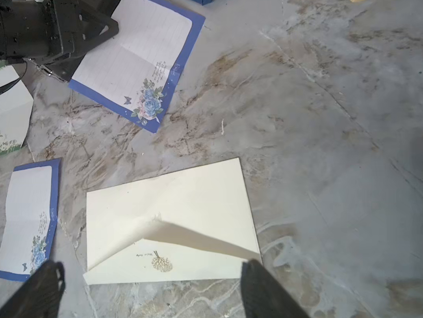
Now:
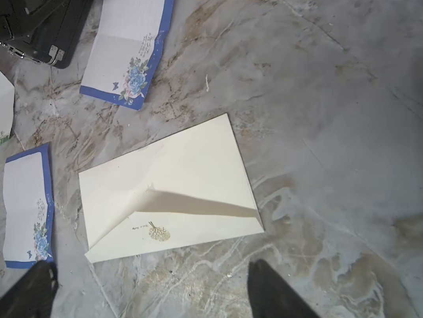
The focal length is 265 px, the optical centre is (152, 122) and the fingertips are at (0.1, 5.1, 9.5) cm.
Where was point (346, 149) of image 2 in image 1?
[347, 209]
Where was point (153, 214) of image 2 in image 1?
[158, 243]
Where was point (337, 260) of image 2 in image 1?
[332, 314]
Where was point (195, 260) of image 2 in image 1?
[194, 296]
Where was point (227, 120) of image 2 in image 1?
[238, 164]
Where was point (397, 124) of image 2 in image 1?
[395, 193]
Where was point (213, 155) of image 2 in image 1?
[221, 195]
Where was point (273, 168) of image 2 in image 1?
[278, 216]
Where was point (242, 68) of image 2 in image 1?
[256, 119]
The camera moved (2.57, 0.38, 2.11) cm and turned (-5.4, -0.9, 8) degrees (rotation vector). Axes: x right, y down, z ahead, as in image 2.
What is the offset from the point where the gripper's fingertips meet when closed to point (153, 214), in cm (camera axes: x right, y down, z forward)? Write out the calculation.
Match in image 1: (158, 243)
Lens distortion: small
Without the rotation = (158, 243) rotated by (5.4, 0.9, -8) degrees = (176, 212)
Disparity in x = 176 − 153 = 23 px
Pixels from centre = 176 − 152 = 24 px
Depth = (focal length × move right − pixels from centre × move ahead) ÷ disparity = (265 × 2.57 − 24 × 2.11) ÷ 23 = (681.05 − 50.64) ÷ 23 = 630.41 ÷ 23 = 27.4 cm
Right of the camera ≈ 0.1 cm
Down from the camera ≈ 8.9 cm
From the fingertips = (right, down, depth) − fingertips = (0.1, 8.9, 27.4) − (0.1, 5.1, 9.5) = (0.0, 3.8, 17.9) cm
Between the fingers? no
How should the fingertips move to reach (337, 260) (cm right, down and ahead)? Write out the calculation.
Match in image 1: (332, 314)
Lens distortion: small
Without the rotation = (332, 314) rotated by (5.4, 0.9, -8) degrees = (350, 255)
Disparity in x = 350 − 337 = 13 px
Pixels from centre = 350 − 152 = 198 px
Depth = (focal length × move right − pixels from centre × move ahead) ÷ disparity = (265 × 2.57 − 198 × 2.11) ÷ 13 = (681.05 − 417.78) ÷ 13 = 263.27 ÷ 13 = 20.3 cm
Right of the camera ≈ 14.2 cm
Down from the camera ≈ 9.8 cm
From the fingertips = (right, down, depth) − fingertips = (14.2, 9.8, 20.3) − (0.1, 5.1, 9.5) = (14.1, 4.7, 10.8) cm
Between the fingers? no
